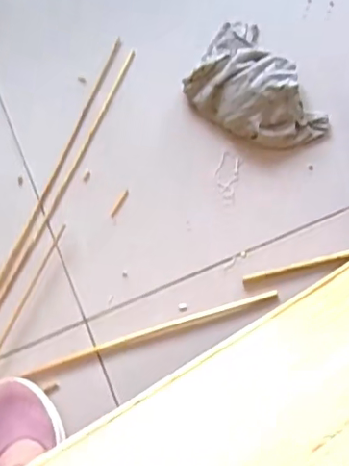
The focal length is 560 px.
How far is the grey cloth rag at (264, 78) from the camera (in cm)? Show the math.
Endpoints: (218, 30), (323, 136)
Real span ≈ 20.4 cm
Span in pixels = sqrt((323 - 218)^2 + (136 - 30)^2) = 149 px
Distance = focal length * real span / span in pixels = 560 * 20.4 / 149 = 76.7 cm
